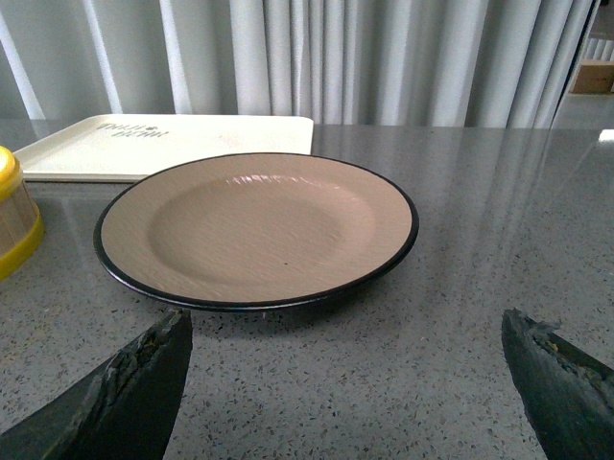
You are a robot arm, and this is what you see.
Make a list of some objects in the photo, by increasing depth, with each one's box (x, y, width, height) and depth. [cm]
yellow and brown jar: [0, 147, 43, 133]; 30.6 cm
brown plate: [94, 153, 324, 157]; 31.3 cm
cream rectangular tray: [15, 115, 299, 67]; 55.2 cm
white curtain: [0, 0, 595, 127]; 63.1 cm

